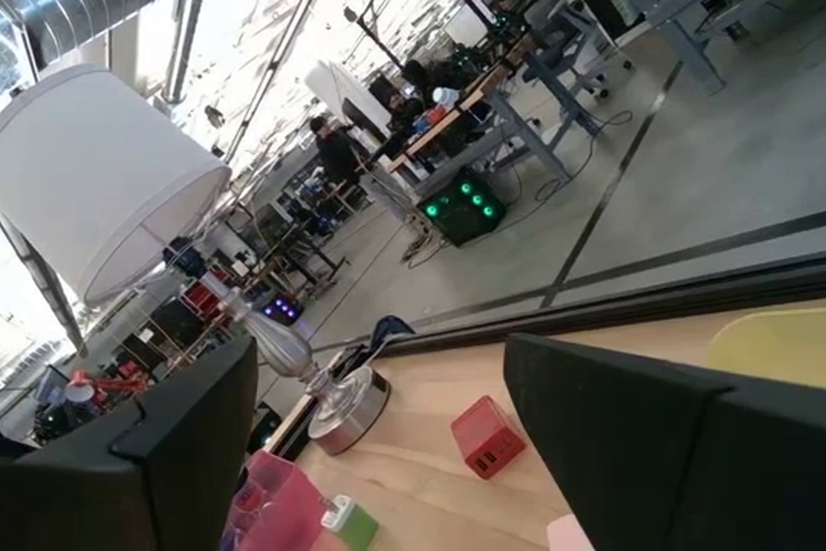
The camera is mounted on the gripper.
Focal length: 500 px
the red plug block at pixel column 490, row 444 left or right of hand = Right
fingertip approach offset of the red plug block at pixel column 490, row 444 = 0.22 meters
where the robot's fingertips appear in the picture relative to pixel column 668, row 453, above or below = Above
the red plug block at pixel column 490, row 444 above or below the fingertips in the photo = Below
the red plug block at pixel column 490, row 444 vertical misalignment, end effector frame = 0.21 meters down
